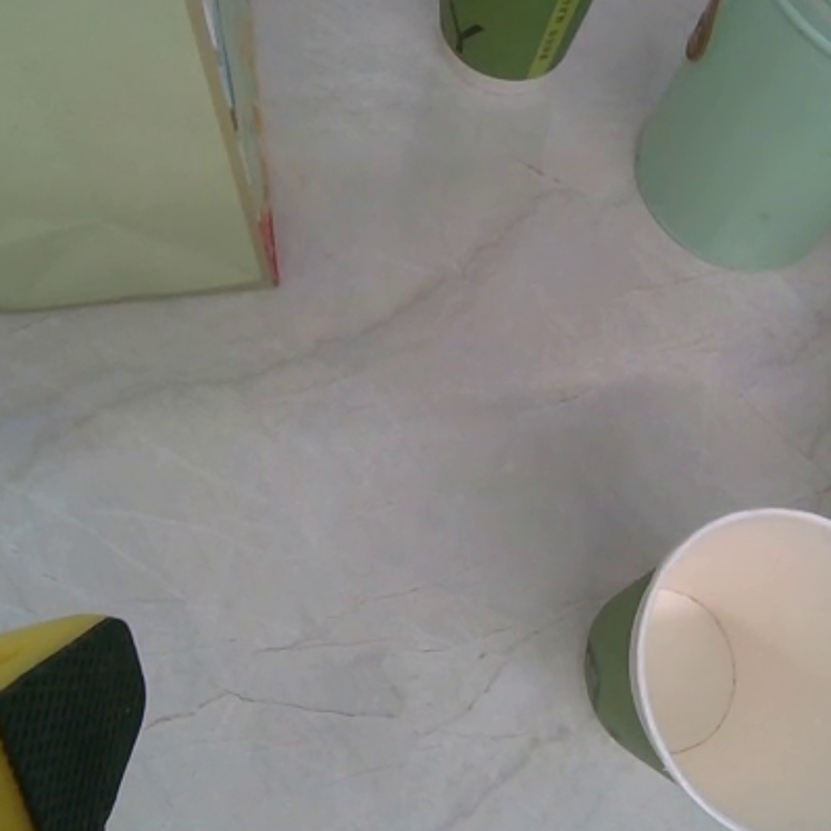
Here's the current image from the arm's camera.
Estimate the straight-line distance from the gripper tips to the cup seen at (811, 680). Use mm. 222 mm
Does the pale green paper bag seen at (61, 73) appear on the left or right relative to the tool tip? left
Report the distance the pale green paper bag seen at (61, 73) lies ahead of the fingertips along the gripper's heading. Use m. 0.151 m
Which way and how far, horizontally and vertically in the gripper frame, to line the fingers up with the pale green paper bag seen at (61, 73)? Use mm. 121 mm left / 44 mm up
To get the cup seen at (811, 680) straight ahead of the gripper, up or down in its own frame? down
